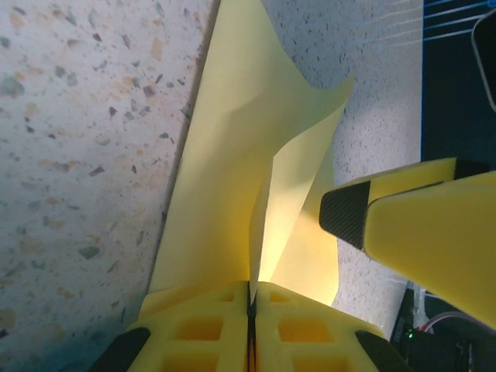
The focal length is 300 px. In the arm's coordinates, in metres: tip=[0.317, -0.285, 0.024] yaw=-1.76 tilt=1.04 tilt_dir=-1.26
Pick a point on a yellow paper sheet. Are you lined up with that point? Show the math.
Yellow paper sheet: at (262, 123)
Going straight down, the gripper lands at: (218, 286)
Error right in the image ≈ 0.022 m
Error up in the image ≈ 0.057 m
Image right, in the arm's axes = (cos(yaw), sin(yaw)) = (cos(-1.76), sin(-1.76)) = (-0.188, -0.982)
Image up, in the arm's axes = (-sin(yaw), cos(yaw)) = (0.982, -0.188)
Move = error right × image right + error up × image up = 0.022 × (-0.188, -0.982) + 0.057 × (0.982, -0.188) = (0.052, -0.032) m
Target = tip + move = (0.317, -0.285) + (0.052, -0.032) = (0.369, -0.317) m
Length of the move = √(0.052² + (-0.032)²) = 0.061 m
Lined up (within 0.02 m)? 0.061 ≥ 0.02, so no
